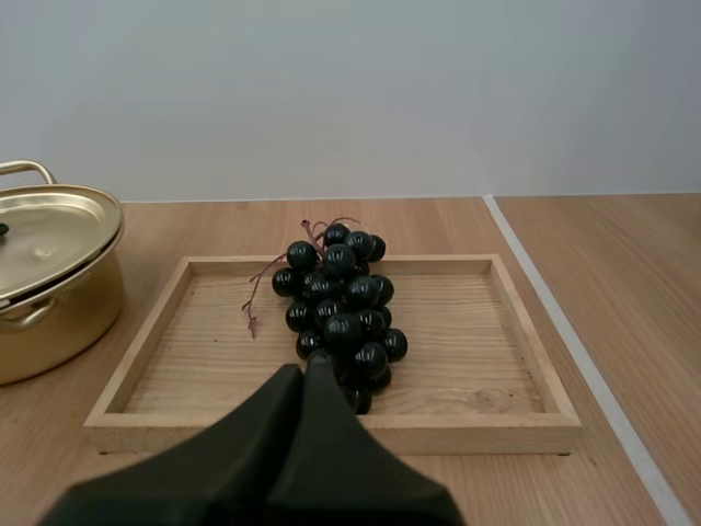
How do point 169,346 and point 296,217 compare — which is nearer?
point 169,346

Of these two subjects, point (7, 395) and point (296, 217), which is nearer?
point (7, 395)

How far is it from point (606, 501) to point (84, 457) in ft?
0.906

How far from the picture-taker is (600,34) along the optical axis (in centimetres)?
38.5

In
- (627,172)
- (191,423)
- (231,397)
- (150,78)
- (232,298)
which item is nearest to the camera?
(191,423)

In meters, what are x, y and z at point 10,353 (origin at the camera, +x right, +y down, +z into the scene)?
(-0.207, 0.052, 0.253)

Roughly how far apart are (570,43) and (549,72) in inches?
1.12

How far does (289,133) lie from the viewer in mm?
441

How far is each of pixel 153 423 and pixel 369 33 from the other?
358 mm

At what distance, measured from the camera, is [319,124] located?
0.435m

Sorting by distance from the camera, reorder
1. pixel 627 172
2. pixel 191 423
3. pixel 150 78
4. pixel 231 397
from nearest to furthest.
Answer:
pixel 191 423 → pixel 231 397 → pixel 150 78 → pixel 627 172

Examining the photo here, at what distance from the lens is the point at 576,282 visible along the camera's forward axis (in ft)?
1.156

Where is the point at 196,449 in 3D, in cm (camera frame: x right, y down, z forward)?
(-2.4, 2.8, 6.5)

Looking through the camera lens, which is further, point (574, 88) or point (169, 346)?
point (574, 88)

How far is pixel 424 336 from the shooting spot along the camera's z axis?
294mm

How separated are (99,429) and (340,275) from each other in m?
0.157

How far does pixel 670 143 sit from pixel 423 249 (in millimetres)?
299

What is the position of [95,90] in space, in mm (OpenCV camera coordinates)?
(-254, -174, 414)

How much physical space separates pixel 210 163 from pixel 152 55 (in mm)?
114

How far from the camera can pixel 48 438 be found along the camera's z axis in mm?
243

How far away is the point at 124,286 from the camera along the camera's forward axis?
33.4 centimetres

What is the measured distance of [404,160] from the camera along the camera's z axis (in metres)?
0.459

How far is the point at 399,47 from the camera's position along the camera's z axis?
1.285ft
